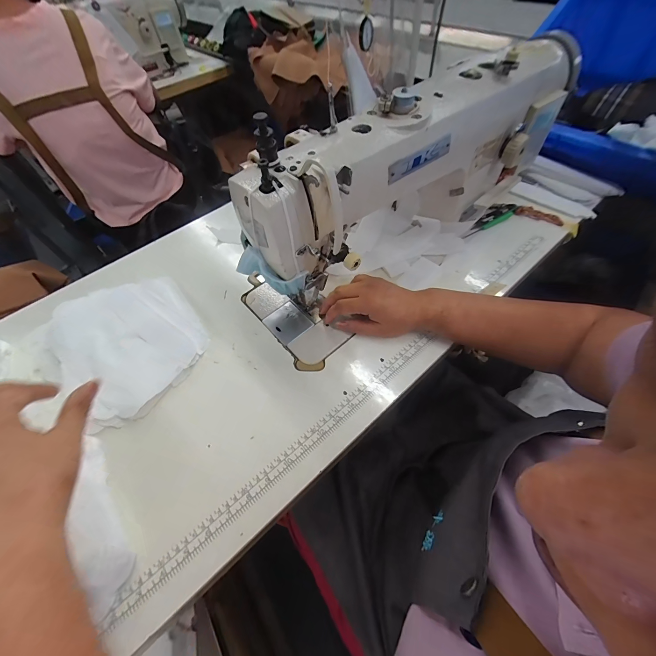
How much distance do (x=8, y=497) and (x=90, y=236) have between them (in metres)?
1.792

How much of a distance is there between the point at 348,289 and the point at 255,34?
1.278 m

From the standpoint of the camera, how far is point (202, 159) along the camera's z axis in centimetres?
176.1

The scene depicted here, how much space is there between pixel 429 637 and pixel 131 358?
1.429ft

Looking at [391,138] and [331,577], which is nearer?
[391,138]

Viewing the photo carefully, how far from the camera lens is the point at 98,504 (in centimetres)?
31.3

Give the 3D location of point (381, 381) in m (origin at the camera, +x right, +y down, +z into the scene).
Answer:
(0.071, 0.071, 0.397)

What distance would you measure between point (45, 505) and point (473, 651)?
0.277 metres

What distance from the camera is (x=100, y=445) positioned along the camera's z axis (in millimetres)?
363

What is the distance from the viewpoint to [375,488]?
0.459 meters

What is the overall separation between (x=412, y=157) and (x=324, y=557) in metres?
0.550

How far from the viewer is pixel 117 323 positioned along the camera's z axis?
43.4 cm

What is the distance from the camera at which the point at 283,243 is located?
299 millimetres

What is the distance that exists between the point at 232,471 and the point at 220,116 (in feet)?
5.189

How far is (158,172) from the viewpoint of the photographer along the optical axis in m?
0.946

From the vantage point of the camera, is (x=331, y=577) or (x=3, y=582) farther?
(x=331, y=577)

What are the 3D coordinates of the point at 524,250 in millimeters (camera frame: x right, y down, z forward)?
(330, -130, 499)

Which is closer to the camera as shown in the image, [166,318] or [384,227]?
[166,318]

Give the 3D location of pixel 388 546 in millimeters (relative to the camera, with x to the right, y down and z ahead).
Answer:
(75, 271, 370)

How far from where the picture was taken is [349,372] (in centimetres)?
40.4

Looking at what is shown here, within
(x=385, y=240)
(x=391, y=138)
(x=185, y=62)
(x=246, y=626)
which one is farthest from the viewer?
(x=185, y=62)

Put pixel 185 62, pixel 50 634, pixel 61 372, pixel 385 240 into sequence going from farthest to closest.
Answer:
pixel 185 62 → pixel 385 240 → pixel 61 372 → pixel 50 634

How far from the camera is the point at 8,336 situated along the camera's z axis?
45.5 cm
